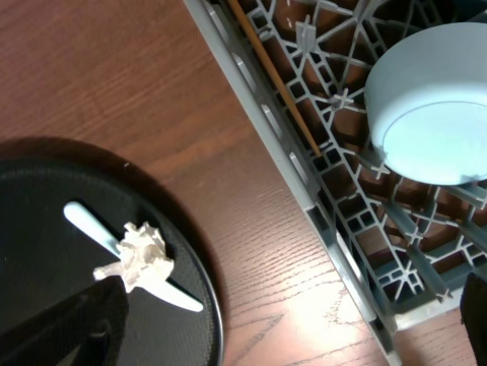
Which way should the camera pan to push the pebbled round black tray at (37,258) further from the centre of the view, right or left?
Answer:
right
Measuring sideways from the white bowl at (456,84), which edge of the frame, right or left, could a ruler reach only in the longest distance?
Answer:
left
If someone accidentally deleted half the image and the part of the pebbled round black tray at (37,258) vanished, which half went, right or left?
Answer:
left
